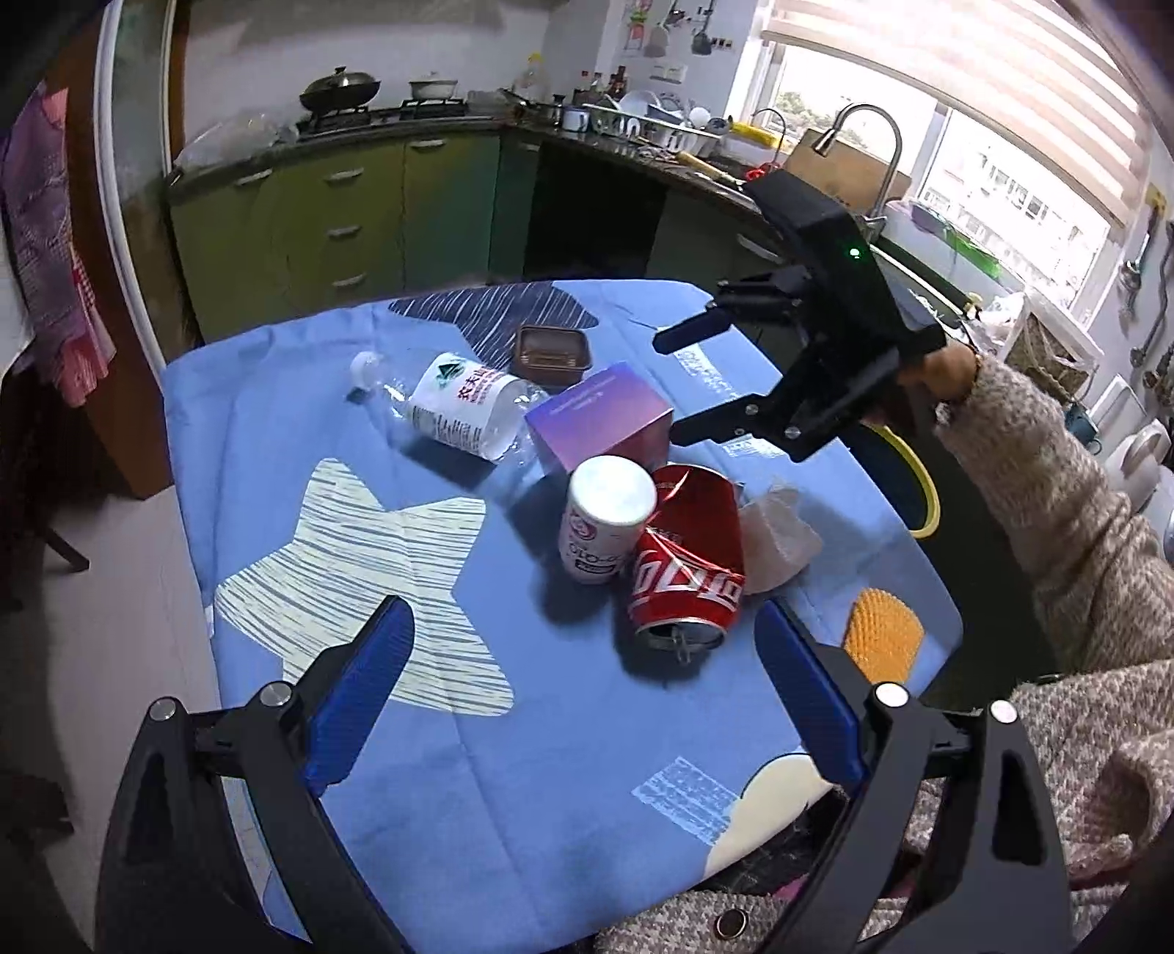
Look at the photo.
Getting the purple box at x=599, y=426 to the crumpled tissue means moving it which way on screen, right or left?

right

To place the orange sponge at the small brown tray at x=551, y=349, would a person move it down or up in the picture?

up

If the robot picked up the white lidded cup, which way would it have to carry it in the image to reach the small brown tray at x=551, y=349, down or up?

up

